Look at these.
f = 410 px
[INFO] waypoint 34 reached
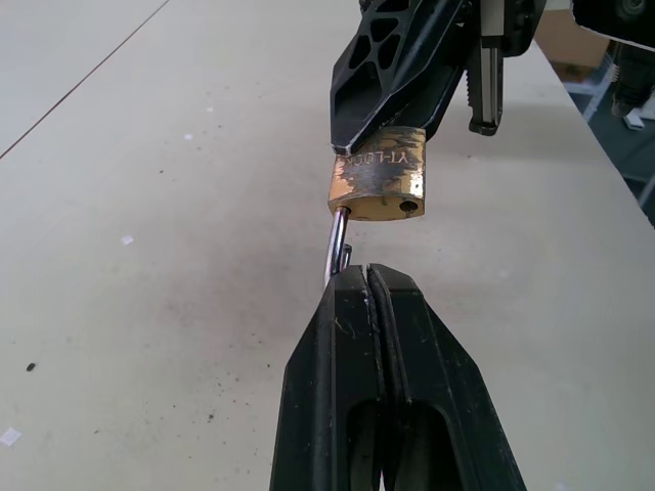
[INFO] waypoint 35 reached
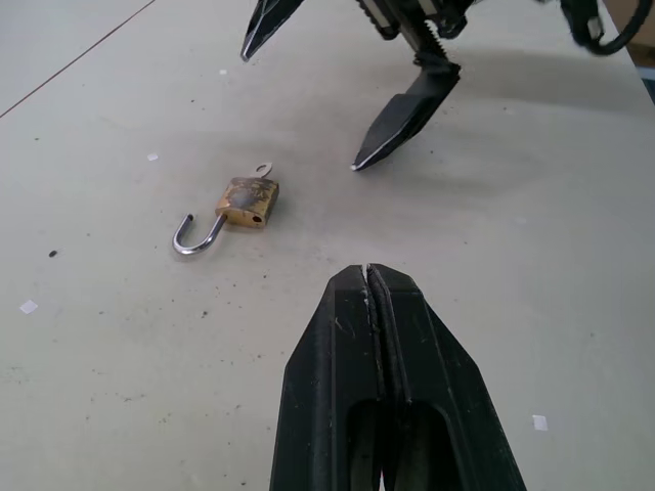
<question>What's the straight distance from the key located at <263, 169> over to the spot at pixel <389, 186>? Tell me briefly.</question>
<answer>Best guess: 0.066 metres.</answer>
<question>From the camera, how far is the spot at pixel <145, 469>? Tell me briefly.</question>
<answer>The depth is 0.124 metres.</answer>
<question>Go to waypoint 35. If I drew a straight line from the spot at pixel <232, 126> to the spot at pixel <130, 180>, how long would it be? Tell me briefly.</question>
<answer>Straight line: 0.065 metres.</answer>
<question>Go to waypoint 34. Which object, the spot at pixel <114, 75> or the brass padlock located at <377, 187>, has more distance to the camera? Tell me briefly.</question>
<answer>Farther: the spot at pixel <114, 75></answer>
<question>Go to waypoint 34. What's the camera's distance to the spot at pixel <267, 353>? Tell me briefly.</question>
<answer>0.168 metres, roughly.</answer>
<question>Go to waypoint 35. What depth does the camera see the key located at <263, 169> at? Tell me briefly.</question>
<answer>It's about 0.211 metres away.</answer>
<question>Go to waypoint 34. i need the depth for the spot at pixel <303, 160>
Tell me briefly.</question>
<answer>Maybe 0.255 metres.</answer>
